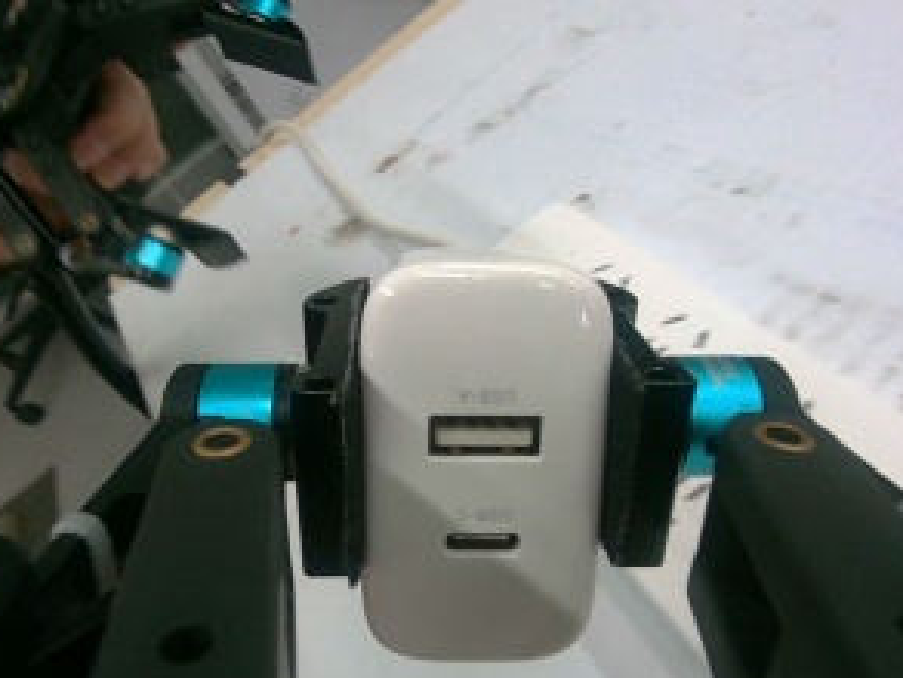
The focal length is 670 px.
Q1. What does the white USB charger measure lengthwise, in m? Leave out the unit.
A1. 0.057

Q2. the white USB charger how wide
[m] Leave out the unit.
A2. 0.032

